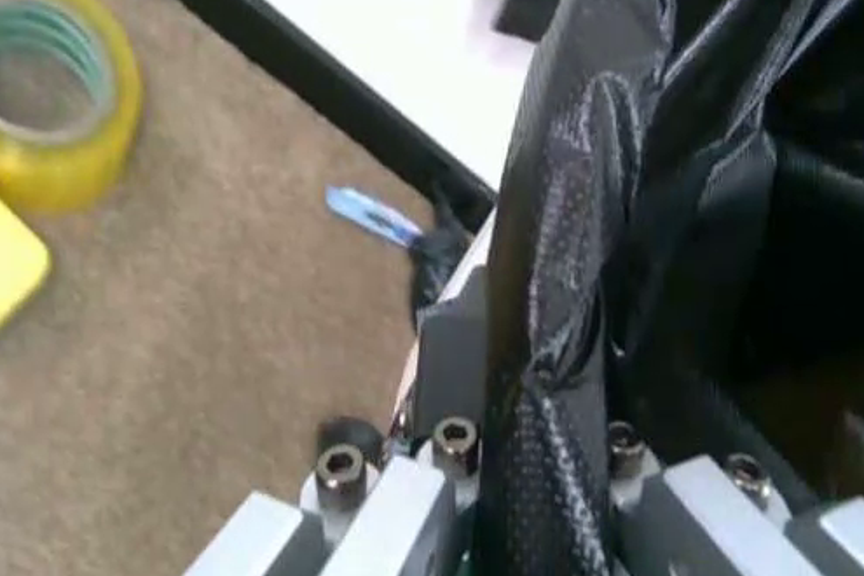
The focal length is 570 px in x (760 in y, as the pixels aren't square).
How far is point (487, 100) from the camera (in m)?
0.509
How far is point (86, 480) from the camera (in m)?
0.358
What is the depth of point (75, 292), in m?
0.383
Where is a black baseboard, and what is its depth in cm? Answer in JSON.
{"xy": [301, 54], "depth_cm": 50.2}
